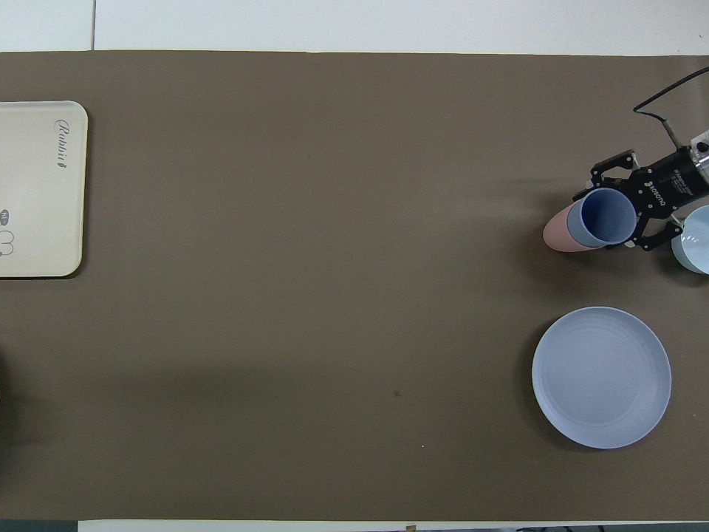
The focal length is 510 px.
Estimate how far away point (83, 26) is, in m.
0.908
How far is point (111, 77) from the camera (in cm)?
89.1
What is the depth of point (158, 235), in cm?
87.2
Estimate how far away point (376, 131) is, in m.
0.887
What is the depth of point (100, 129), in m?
0.883
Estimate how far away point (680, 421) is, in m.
0.832
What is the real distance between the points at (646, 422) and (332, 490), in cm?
51.5
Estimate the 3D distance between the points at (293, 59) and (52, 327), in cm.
61.9
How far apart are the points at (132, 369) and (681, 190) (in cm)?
85.9
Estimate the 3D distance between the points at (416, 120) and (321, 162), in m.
0.182
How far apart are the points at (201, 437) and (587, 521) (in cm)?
63.6
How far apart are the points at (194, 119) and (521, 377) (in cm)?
70.9
